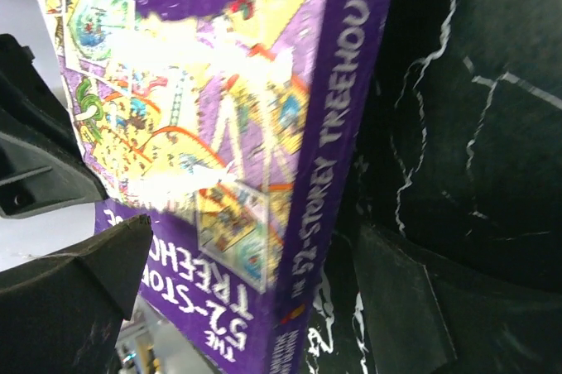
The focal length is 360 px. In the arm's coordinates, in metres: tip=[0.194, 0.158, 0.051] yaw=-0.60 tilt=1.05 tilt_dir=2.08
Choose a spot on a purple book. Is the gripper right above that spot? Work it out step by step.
Purple book: at (216, 64)
Where the gripper would land: (248, 221)
Offset right in the picture ≈ 0.003 m
Offset up in the picture ≈ 0.065 m
Picture right, in the arm's axes = (cos(yaw), sin(yaw)) = (cos(-0.60), sin(-0.60)) = (0.825, -0.565)
Picture up, in the arm's axes = (-sin(yaw), cos(yaw)) = (0.565, 0.825)
Move = offset right × picture right + offset up × picture up = 0.003 × (0.825, -0.565) + 0.065 × (0.565, 0.825) = (0.039, 0.052) m
Target = tip + move = (0.194, 0.158) + (0.039, 0.052) = (0.233, 0.210) m
Distance to move = √(0.039² + 0.052²) = 0.065 m
Lined up (within 0.02 m)? 0.065 ≥ 0.02, so no
